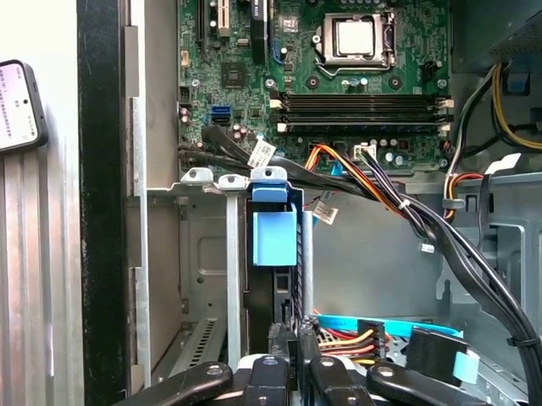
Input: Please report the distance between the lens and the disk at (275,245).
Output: 6.3 in from the camera.
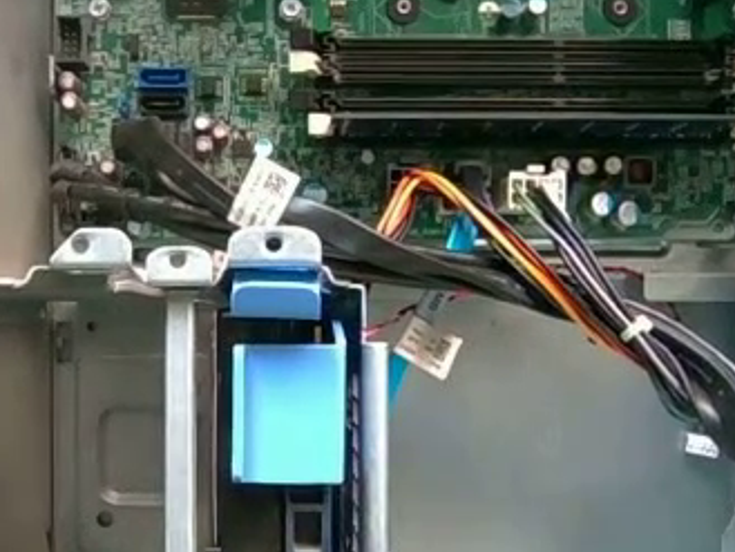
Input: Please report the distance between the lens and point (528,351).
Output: 13.0 in from the camera.
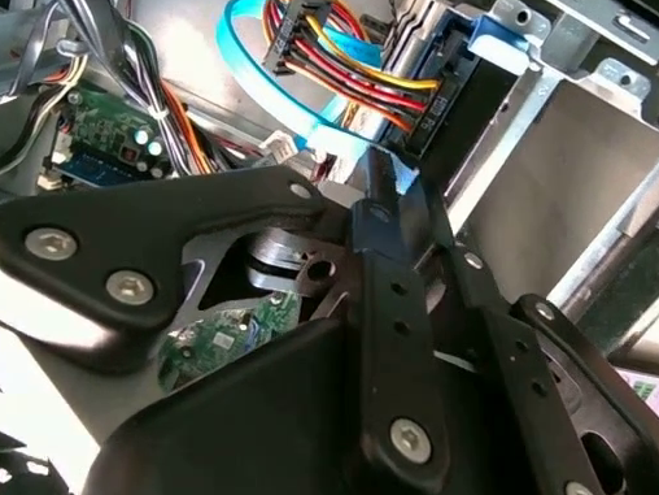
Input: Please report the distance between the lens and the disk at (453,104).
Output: 5.9 in from the camera.
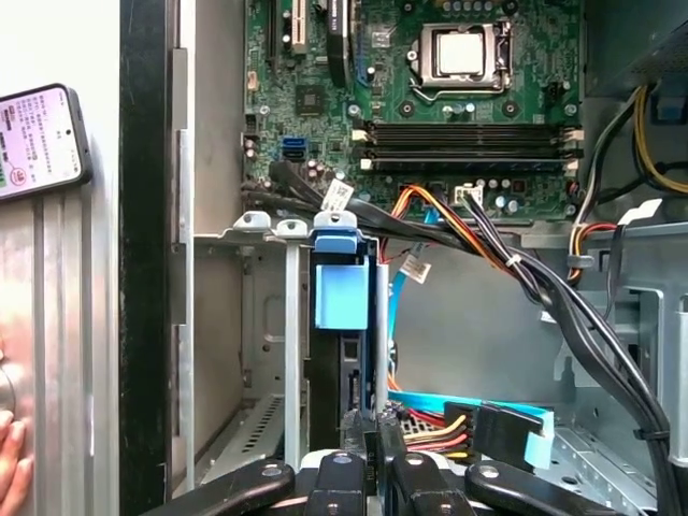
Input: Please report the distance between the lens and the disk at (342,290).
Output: 6.8 in from the camera.
